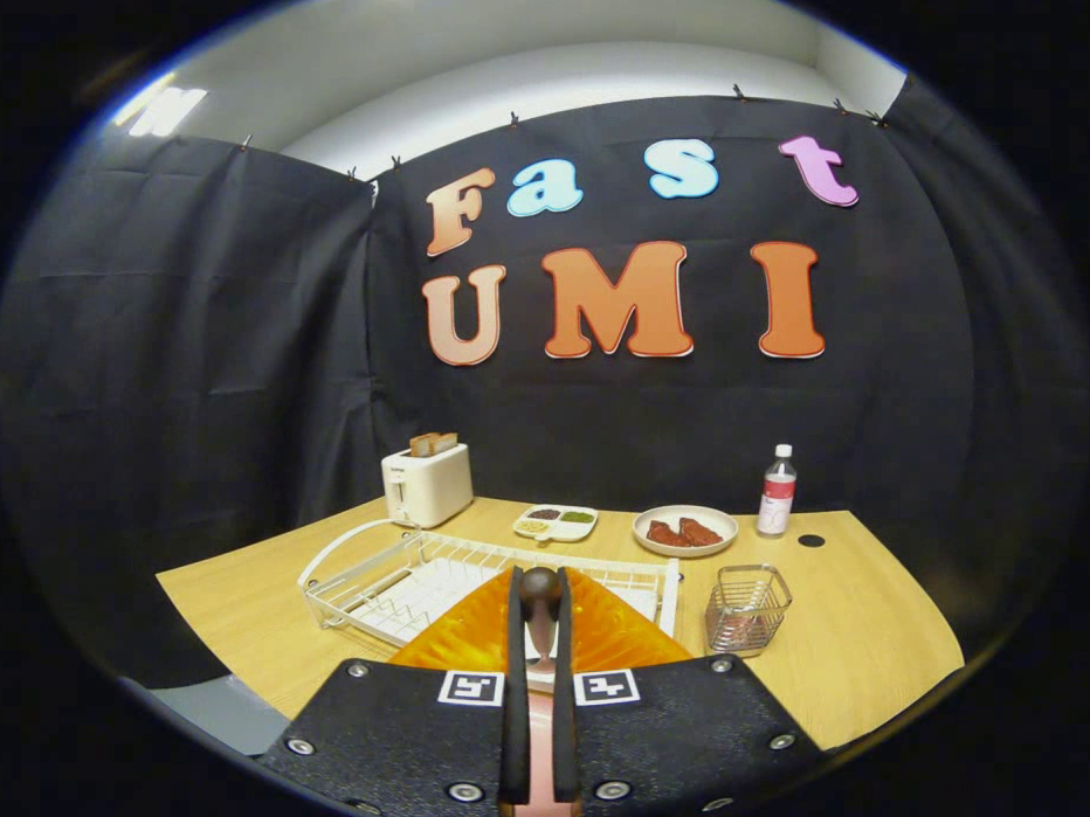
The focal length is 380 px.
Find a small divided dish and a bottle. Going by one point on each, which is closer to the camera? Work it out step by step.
Small divided dish: at (556, 521), depth ≈ 68.8 cm
Bottle: at (777, 492), depth ≈ 53.8 cm
Compare the depths: 53.8 < 68.8
Closer to the camera: bottle
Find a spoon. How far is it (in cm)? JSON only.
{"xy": [540, 596], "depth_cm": 11.6}
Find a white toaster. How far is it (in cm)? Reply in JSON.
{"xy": [426, 483], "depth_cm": 67.3}
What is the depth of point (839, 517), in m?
0.552
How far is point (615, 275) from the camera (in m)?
0.801
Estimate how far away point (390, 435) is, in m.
1.138
